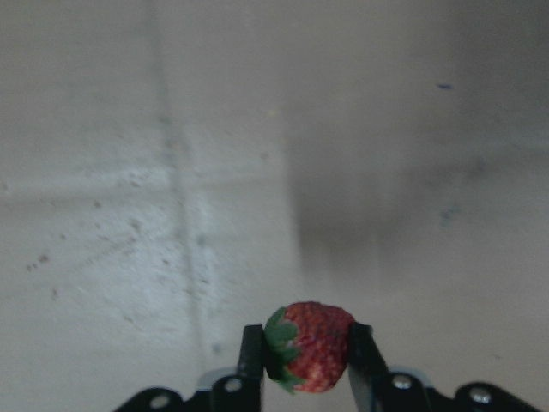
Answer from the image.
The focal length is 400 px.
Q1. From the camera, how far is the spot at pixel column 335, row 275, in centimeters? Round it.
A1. approx. 21 centimeters

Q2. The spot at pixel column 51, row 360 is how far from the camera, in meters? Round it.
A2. approx. 0.22 meters

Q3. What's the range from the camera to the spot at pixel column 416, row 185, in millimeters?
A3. approx. 197 millimeters

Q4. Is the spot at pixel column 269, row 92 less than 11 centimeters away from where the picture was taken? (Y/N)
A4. N

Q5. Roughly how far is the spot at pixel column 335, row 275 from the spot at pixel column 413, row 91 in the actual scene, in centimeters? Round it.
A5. approx. 10 centimeters

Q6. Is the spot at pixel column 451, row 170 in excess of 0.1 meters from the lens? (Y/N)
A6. Y

